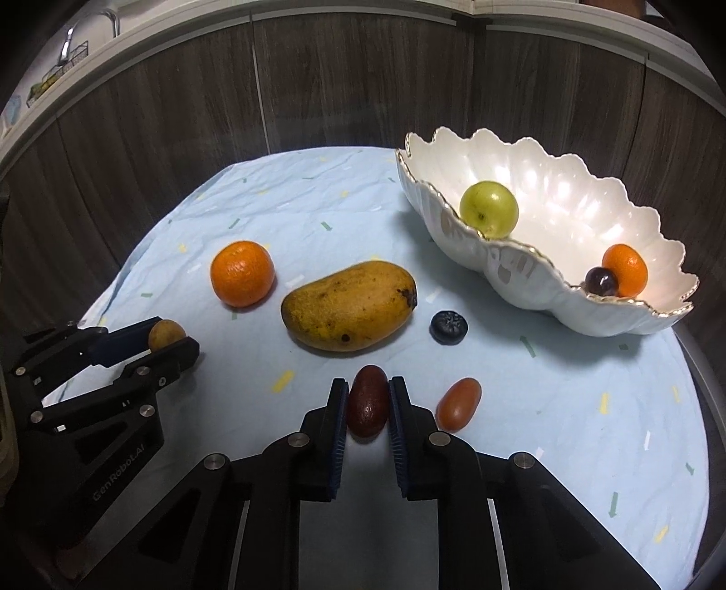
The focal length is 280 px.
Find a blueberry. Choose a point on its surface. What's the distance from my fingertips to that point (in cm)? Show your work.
Where the fingertips would meet: pixel (369, 388), depth ≈ 12.9 cm
Blueberry: pixel (447, 328), depth ≈ 15.2 cm
Ahead = object depth − fingertip depth = 15.2 − 12.9 = 2.3 cm
Right of the fingertips ≈ 4.4 cm
Down from the fingertips ≈ -2.7 cm
Total distance = √(ahead² + right² + down²) = √(2.3² + 4.4² + (-2.7)²) = 5.7 cm
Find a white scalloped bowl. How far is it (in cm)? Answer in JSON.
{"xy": [573, 213], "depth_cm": 23.9}
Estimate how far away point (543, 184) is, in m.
0.257
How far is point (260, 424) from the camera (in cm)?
12.6
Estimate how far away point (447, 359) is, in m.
0.149
